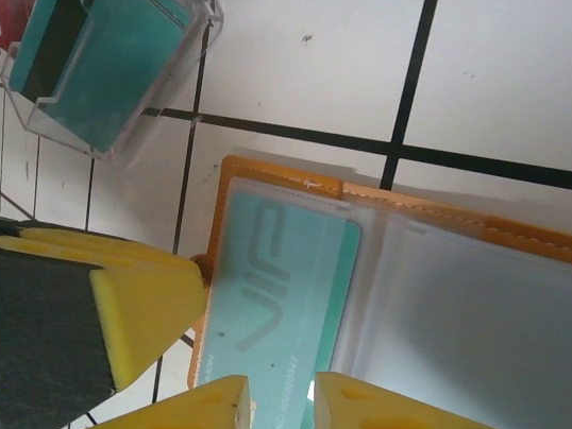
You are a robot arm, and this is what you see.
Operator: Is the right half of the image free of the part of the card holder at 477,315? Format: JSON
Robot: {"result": "no"}
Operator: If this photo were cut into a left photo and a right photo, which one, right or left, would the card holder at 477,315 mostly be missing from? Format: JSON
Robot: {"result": "left"}
